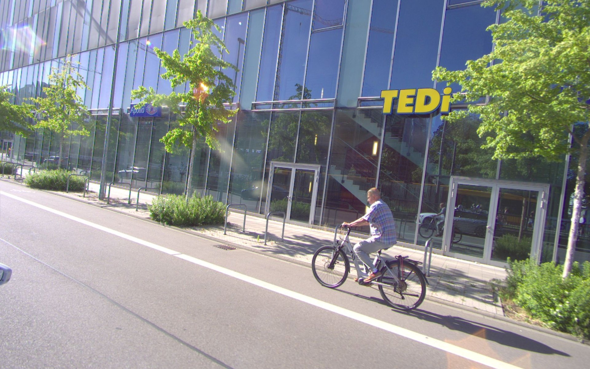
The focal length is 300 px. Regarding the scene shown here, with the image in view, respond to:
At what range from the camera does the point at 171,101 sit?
10.3 m

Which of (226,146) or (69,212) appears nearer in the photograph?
(69,212)

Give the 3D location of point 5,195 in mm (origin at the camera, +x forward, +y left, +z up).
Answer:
(11112, 10655, -86)

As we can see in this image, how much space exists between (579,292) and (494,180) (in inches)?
199

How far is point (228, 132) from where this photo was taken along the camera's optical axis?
63.3ft

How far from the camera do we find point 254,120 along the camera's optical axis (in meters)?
13.6

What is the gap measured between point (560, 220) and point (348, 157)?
800cm

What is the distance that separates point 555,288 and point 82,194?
17.4 m

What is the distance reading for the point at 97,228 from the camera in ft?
24.6

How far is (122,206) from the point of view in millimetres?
12308

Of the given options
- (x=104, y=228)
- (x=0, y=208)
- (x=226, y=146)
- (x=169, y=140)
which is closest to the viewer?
(x=104, y=228)

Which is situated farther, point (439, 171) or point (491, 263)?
point (439, 171)

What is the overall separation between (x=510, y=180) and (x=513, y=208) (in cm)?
77

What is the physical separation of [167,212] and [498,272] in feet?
31.6

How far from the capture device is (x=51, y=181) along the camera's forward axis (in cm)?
1463

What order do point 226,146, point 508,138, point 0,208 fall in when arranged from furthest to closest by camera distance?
1. point 226,146
2. point 0,208
3. point 508,138

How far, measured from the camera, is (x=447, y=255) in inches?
371

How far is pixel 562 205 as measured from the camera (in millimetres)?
8085

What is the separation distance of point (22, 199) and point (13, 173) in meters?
13.0

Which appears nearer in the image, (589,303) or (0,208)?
(589,303)

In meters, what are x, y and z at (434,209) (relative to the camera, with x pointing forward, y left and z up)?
(9.73, -4.43, -0.52)

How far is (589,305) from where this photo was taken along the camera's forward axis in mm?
4431

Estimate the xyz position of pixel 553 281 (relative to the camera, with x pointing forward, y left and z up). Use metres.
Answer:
(5.04, -4.27, -1.43)
